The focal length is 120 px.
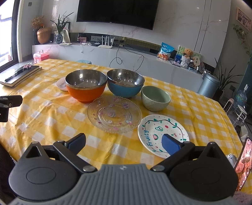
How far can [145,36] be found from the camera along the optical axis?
1.470m

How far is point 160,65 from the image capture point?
56.42 inches

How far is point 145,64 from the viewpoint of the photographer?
57.81 inches

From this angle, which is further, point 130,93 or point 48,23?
point 48,23

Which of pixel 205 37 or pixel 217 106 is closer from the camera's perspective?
pixel 217 106

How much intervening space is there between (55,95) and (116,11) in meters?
1.567

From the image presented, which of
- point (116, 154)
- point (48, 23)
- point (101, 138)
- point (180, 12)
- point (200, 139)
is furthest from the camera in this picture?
point (48, 23)

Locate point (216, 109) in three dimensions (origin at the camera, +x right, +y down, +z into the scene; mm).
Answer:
(473, 18, 467)

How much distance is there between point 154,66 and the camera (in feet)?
4.783

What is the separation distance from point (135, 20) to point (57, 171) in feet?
5.658

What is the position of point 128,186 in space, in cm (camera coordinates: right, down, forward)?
(0.2, 3.5, 4.3)

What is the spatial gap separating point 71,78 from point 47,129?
173 mm

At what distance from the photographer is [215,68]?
1.409 metres

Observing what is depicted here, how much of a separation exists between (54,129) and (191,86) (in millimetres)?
1701

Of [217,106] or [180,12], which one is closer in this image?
[217,106]

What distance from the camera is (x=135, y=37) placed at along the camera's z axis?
4.971 ft

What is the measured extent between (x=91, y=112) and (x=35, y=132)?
0.158 meters

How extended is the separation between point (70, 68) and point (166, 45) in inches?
56.79

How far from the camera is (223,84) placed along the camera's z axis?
132.3cm

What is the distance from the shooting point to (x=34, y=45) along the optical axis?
1601 millimetres

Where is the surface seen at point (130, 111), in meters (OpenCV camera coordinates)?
(0.020, 0.013, 0.333)

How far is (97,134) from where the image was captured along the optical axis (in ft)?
0.856

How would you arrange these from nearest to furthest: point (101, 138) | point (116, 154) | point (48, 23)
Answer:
point (116, 154)
point (101, 138)
point (48, 23)
